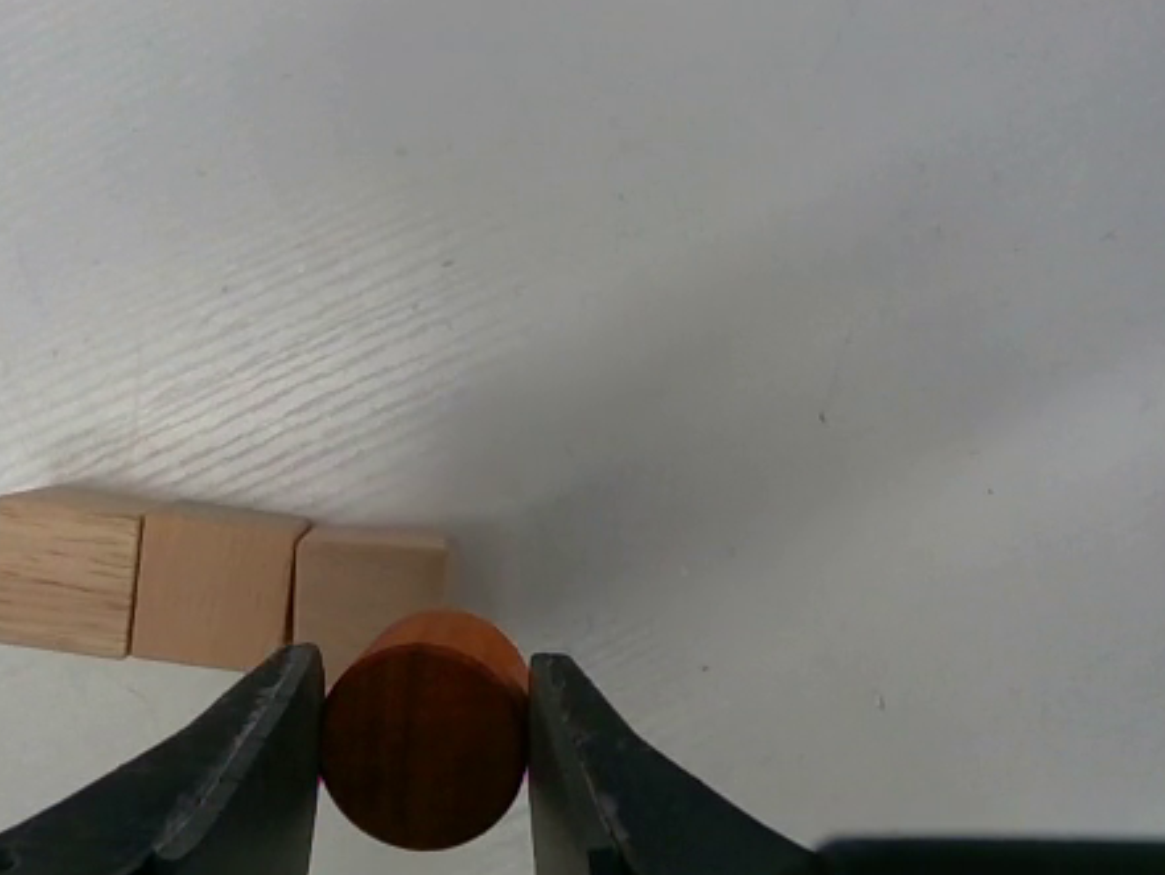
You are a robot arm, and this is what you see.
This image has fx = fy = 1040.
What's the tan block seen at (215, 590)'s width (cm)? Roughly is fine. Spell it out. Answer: three centimetres
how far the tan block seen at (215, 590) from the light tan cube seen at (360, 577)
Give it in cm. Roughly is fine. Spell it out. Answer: three centimetres
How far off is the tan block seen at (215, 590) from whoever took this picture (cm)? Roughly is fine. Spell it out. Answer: twenty centimetres
